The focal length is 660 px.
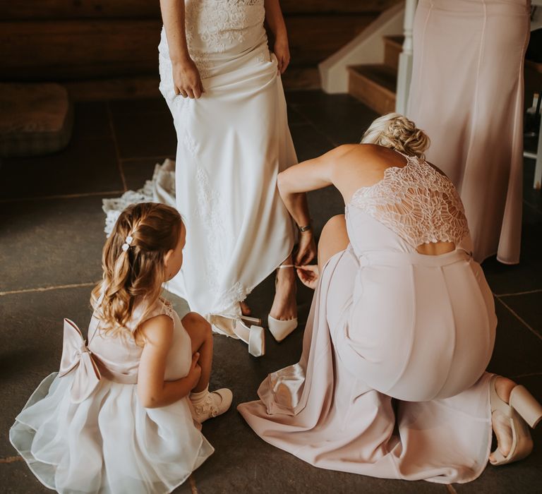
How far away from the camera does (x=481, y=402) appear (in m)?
1.77

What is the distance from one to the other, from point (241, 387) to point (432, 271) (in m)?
0.78

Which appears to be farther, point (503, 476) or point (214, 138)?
point (214, 138)

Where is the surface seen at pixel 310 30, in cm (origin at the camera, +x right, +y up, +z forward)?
(30, 165, 504)

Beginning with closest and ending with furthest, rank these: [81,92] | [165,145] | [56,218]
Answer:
[56,218], [165,145], [81,92]

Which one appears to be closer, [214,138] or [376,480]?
[376,480]

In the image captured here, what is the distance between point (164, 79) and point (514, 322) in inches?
60.0

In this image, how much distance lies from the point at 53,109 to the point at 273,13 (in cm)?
231

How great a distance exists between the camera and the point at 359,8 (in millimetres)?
4965

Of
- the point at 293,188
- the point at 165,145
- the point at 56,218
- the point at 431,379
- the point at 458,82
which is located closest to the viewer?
the point at 431,379

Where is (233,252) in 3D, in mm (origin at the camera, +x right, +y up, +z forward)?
(-134, -19, 2348)

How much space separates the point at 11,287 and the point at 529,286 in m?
2.08

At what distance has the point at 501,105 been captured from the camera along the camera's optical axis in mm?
2521

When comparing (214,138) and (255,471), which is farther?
(214,138)

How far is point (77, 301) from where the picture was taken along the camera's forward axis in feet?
8.38

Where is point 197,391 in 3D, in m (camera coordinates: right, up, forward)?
(-0.21, -0.42, 1.94)

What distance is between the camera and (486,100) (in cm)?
252

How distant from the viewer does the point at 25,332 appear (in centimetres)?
234

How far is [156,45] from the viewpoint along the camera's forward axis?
15.8ft

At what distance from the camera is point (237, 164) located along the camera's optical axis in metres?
2.28

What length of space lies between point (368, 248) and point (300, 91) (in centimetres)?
402

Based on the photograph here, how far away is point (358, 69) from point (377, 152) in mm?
3729

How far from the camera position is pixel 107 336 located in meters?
1.69
